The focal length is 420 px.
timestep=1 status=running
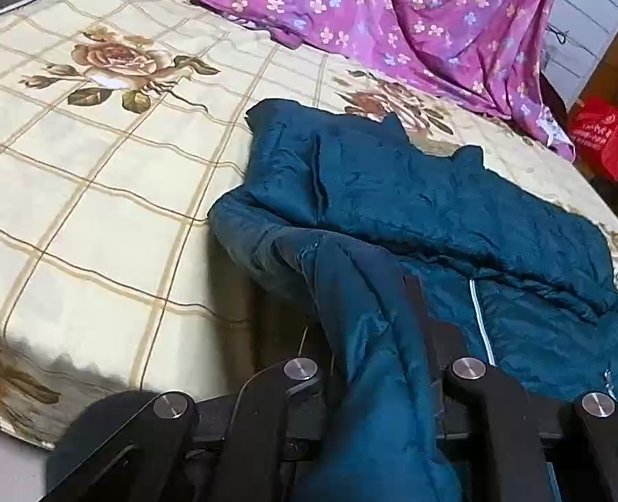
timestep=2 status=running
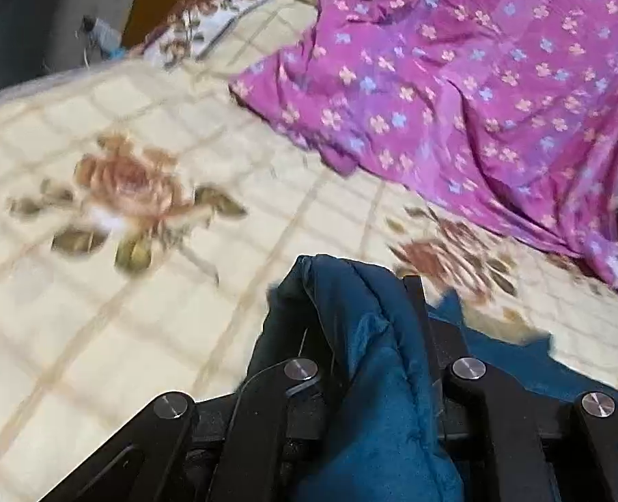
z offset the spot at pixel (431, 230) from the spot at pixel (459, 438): 708 millimeters
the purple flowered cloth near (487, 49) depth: 997 millimeters
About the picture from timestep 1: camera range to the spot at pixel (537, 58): 1107 millimeters
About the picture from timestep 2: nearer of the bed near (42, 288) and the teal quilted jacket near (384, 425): the teal quilted jacket
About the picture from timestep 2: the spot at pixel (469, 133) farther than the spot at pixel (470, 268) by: 347 millimeters
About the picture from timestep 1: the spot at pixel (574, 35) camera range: 1248 millimeters
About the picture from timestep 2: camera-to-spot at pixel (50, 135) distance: 501 millimeters
